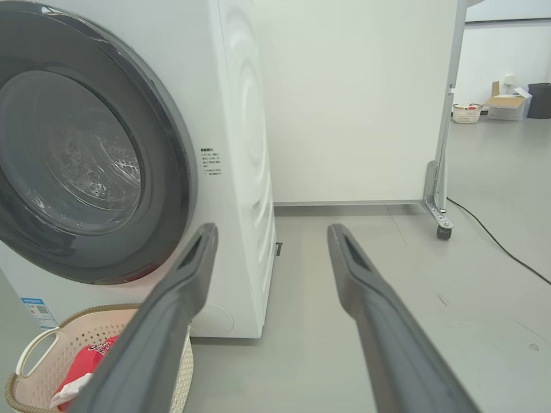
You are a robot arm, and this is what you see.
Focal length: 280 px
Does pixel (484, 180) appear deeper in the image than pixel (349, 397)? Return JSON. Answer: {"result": true}
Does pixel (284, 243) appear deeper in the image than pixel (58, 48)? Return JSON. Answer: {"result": true}
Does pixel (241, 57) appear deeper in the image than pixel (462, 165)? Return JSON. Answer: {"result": false}
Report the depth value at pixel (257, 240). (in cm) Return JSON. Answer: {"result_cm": 64.2}
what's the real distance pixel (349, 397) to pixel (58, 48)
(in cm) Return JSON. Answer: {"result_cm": 75.6}
